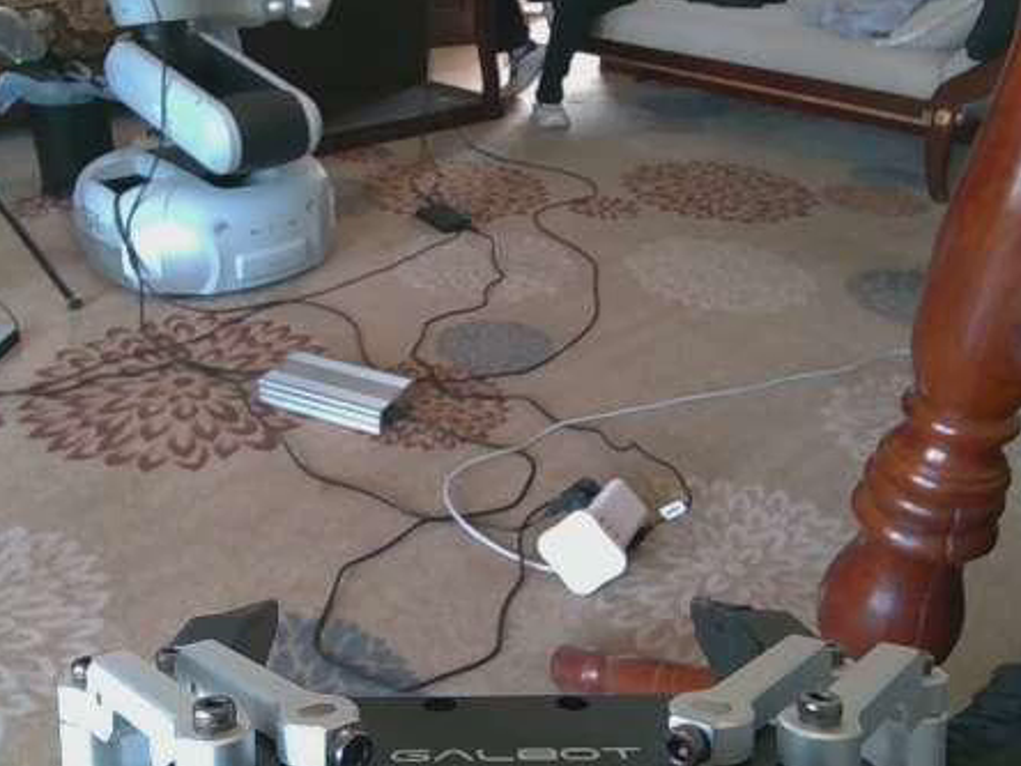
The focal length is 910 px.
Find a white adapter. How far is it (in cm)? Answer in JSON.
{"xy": [585, 546], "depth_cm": 121.8}
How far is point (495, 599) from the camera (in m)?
1.24
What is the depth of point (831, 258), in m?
2.33
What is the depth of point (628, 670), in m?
1.06
